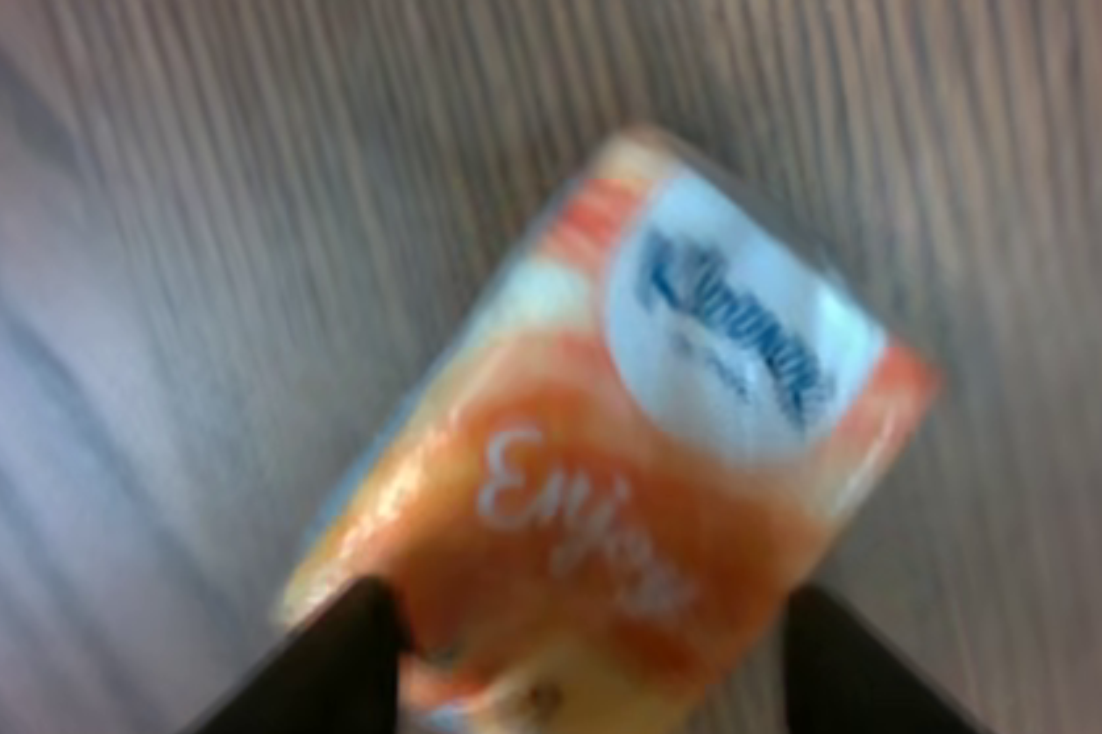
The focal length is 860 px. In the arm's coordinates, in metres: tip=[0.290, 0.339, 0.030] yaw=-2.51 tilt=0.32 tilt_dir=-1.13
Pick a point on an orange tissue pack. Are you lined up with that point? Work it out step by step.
Orange tissue pack: at (622, 461)
Where the gripper would land: (610, 615)
Gap right in the picture ≈ 0.002 m
Gap up in the picture ≈ 0.018 m
Picture right, in the arm's axes = (cos(yaw), sin(yaw)) = (cos(-2.51), sin(-2.51)) = (-0.807, -0.590)
Picture up, in the arm's axes = (-sin(yaw), cos(yaw)) = (0.590, -0.807)
Move = gap right · picture right + gap up · picture up = 0.002 · (-0.807, -0.590) + 0.018 · (0.590, -0.807) = (0.009, -0.016) m
New position = tip + move = (0.290, 0.339) + (0.009, -0.016) = (0.299, 0.323) m
Length of the move = √(0.009² + (-0.016)²) = 0.018 m
Lined up (within 0.02 m)? 0.018 < 0.02, so yes
